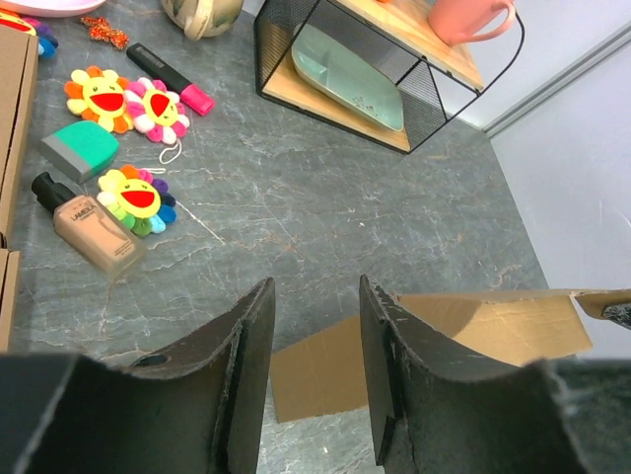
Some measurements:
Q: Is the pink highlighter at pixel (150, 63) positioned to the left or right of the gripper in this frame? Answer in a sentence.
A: To reach the pink highlighter at pixel (150, 63), the hand has to go left.
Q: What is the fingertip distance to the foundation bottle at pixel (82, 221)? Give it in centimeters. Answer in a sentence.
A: The distance separating the foundation bottle at pixel (82, 221) from the fingertips is 24.0 cm.
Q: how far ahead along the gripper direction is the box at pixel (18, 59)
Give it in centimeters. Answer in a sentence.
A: The box at pixel (18, 59) lies ahead of the gripper tips, along the gripper axis, by 21.0 cm.
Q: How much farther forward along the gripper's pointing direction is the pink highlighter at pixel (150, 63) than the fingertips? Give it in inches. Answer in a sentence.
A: In the gripper's forward direction, the gap from the tips to the pink highlighter at pixel (150, 63) measures 13.6 in.
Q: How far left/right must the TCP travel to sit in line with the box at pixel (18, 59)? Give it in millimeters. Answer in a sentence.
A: To be in line with the box at pixel (18, 59), the fingertips should slide 229 mm to the left.
